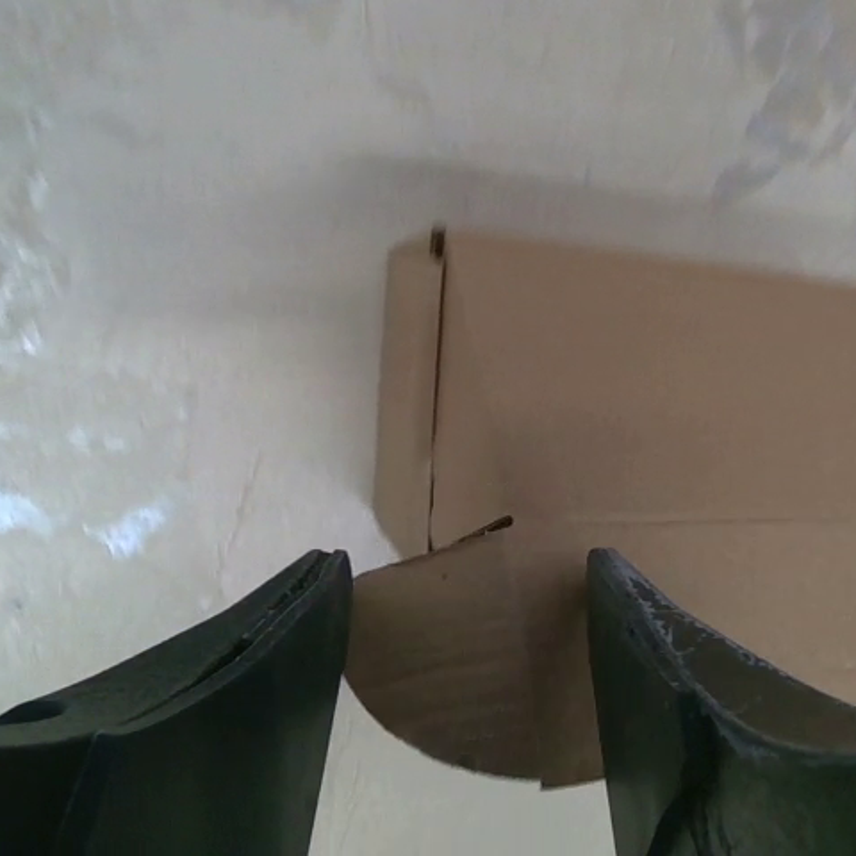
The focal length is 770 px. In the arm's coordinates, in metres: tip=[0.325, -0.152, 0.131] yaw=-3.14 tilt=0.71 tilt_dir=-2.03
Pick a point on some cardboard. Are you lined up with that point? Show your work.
Cardboard: pixel (723, 419)
Spot straight below the gripper: (459, 559)
Gap right in the picture ≈ 0.077 m
Gap up in the picture ≈ 0.020 m
Picture right, in the arm's axes = (cos(yaw), sin(yaw)) = (cos(-3.14), sin(-3.14)) = (-1.000, -0.002)
Picture up, in the arm's axes = (-sin(yaw), cos(yaw)) = (0.002, -1.000)
Move = gap right · picture right + gap up · picture up = 0.077 · (-1.000, -0.002) + 0.020 · (0.002, -1.000) = (-0.077, -0.020) m
Goal = tip + move = (0.325, -0.152) + (-0.077, -0.020) = (0.248, -0.172) m
Distance to move = √((-0.077)² + (-0.020)²) = 0.080 m
Lined up (within 0.02 m)? 0.080 ≥ 0.02, so no
